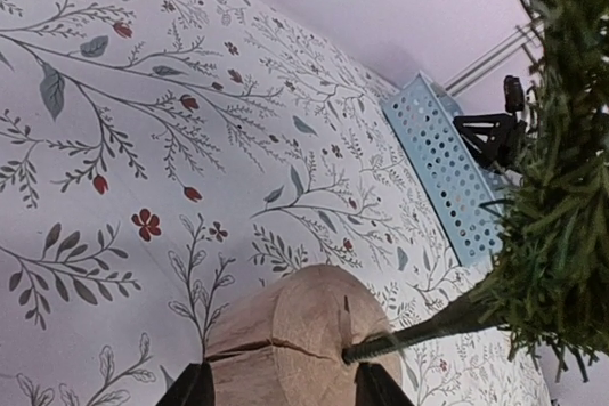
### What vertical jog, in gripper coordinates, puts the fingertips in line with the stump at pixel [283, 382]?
Down: 1.6 inches.

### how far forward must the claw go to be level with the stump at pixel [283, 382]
1.1 inches.

